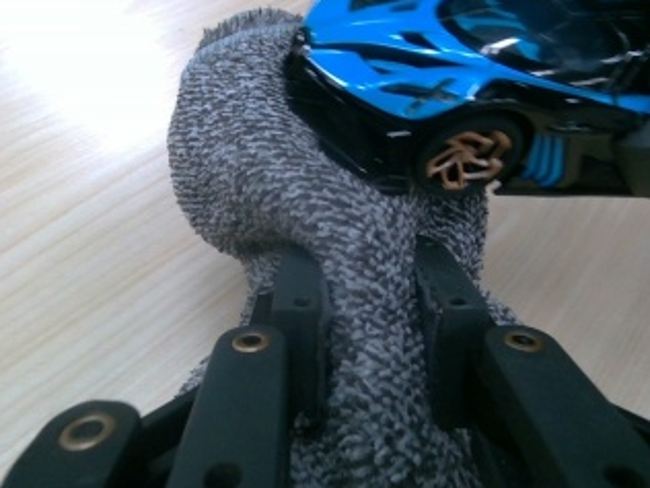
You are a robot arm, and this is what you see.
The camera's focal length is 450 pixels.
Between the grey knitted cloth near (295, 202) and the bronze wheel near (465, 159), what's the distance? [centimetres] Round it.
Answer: 4cm.
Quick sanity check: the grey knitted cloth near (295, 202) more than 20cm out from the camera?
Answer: No.
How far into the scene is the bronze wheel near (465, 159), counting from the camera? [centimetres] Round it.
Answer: 9cm.
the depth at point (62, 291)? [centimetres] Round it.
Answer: 18cm.
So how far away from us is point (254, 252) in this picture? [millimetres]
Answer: 100mm.
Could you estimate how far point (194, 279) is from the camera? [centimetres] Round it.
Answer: 18cm.
